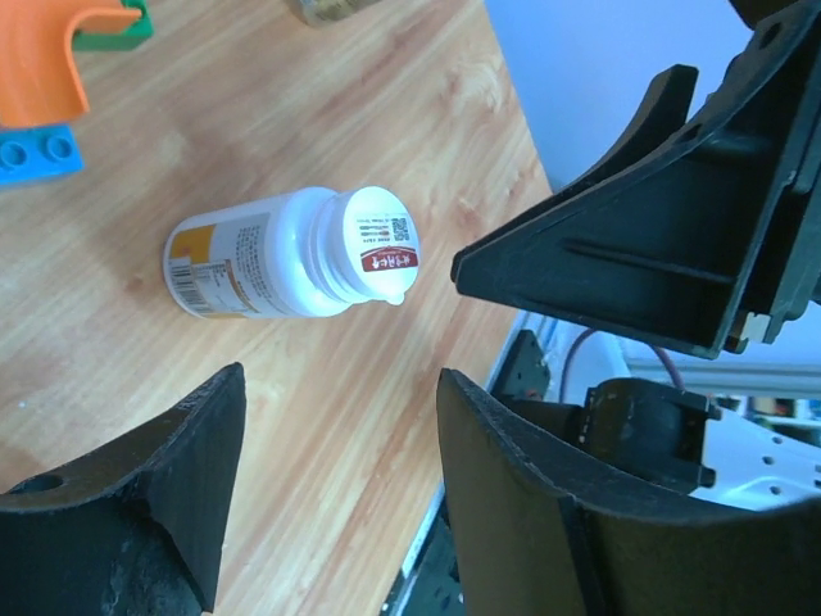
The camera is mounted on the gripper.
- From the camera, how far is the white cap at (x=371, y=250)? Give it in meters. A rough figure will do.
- approximately 0.19 m
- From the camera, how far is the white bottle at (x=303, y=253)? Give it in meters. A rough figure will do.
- approximately 0.19 m
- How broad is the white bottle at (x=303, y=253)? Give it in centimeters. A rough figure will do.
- approximately 4 cm
